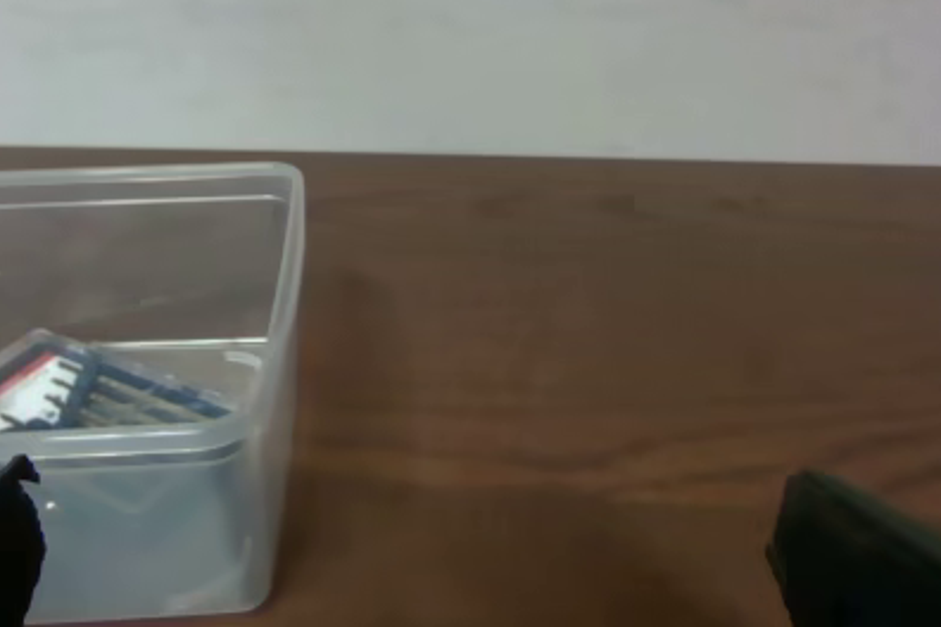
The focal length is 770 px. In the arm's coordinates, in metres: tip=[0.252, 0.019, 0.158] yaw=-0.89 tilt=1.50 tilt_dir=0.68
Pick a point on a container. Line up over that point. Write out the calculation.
Container: pixel (134, 257)
Going straight down, the gripper lands: below the image
Gap right in the image ≈ -0.140 m
Gap up in the image ≈ 0.272 m
Image right, in the arm's axes = (cos(yaw), sin(yaw)) = (cos(-0.89), sin(-0.89)) = (0.629, -0.777)
Image up, in the arm's axes = (-sin(yaw), cos(yaw)) = (0.777, 0.629)
Move = gap right × image right + gap up × image up = -0.140 × (0.629, -0.777) + 0.272 × (0.777, 0.629) = (0.123, 0.280) m
Goal = tip + move = (0.252, 0.019) + (0.123, 0.280) = (0.375, 0.299) m
Length of the move = √(0.123² + 0.280²) = 0.306 m
Already lined up (within 0.02 m)? 0.306 ≥ 0.02, so no
